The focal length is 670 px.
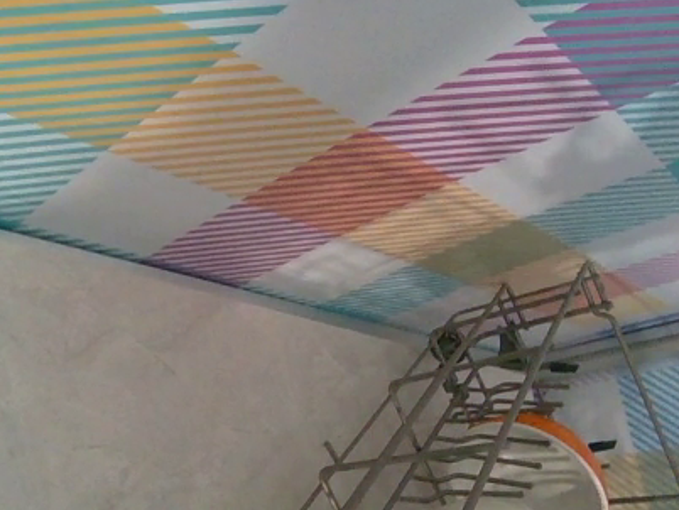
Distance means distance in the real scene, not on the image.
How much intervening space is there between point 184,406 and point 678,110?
1.019ft

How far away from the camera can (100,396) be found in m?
0.346

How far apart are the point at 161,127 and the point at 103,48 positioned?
56 millimetres

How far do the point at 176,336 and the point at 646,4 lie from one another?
11.53 inches

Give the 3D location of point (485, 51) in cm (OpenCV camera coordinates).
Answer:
(5.9, -8.3, 28.7)

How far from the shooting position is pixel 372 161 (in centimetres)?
35.7

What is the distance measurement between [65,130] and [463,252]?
1.001 ft

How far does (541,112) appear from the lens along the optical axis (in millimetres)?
339

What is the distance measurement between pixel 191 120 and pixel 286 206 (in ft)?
0.339

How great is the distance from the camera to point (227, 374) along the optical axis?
1.398 feet

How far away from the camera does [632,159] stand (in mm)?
401

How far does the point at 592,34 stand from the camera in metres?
0.288

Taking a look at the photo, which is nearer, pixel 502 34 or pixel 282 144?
pixel 502 34

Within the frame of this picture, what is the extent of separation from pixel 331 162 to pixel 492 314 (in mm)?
296

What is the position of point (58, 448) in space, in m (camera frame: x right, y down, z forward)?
(-0.142, 0.098, 0.317)

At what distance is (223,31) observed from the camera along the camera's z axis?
250 mm

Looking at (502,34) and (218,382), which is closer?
(502,34)

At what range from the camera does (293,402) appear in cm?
46.6

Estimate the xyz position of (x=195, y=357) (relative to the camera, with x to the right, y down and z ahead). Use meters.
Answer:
(-0.091, 0.064, 0.409)

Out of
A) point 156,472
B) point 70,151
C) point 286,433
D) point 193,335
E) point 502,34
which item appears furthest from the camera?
point 286,433

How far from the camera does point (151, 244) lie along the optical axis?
0.405m

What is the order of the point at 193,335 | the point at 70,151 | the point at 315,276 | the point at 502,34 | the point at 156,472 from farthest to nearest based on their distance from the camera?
the point at 315,276
the point at 193,335
the point at 156,472
the point at 70,151
the point at 502,34

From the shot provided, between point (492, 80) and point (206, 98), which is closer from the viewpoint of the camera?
point (206, 98)
